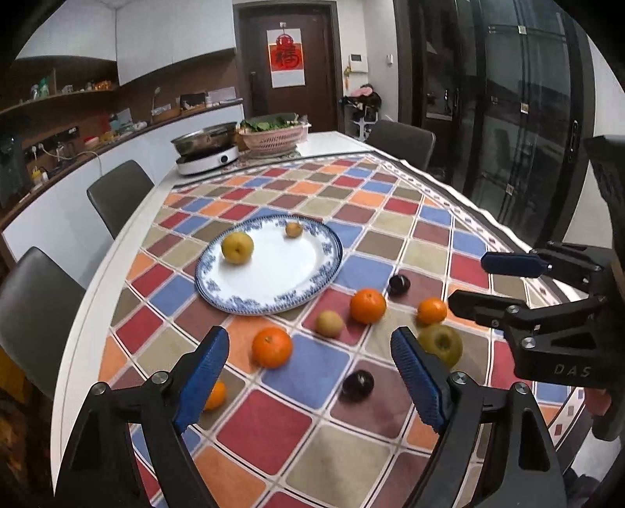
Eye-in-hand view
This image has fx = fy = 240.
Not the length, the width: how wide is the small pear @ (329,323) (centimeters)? about 3.0 centimeters
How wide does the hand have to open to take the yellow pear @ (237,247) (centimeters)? about 4.7 centimeters
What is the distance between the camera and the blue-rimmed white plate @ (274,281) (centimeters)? about 31.6 centimeters
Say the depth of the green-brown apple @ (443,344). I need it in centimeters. about 18.4 centimeters
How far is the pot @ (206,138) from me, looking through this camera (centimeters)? about 67.5 centimeters
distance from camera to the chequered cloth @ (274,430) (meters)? about 0.175 meters
